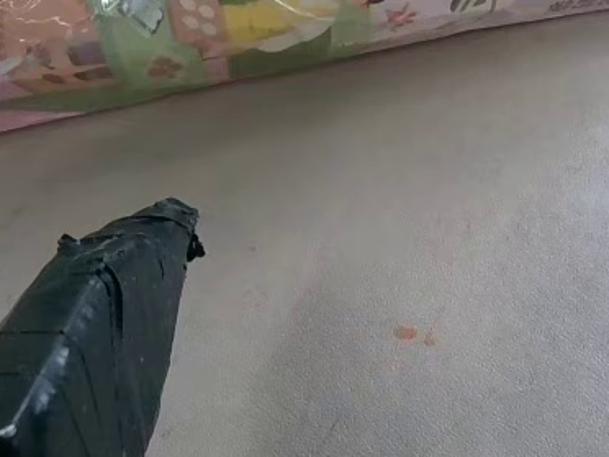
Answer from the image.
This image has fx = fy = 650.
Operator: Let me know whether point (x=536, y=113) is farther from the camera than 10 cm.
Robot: Yes
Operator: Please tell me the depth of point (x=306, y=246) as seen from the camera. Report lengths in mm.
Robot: Depth: 143 mm.
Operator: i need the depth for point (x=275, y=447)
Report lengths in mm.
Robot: The depth is 117 mm.
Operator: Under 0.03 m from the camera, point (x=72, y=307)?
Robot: No
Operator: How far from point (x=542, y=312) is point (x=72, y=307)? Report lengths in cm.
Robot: Straight line: 9.3 cm.
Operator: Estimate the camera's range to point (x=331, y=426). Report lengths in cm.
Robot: Point (x=331, y=426) sits about 11.8 cm away.
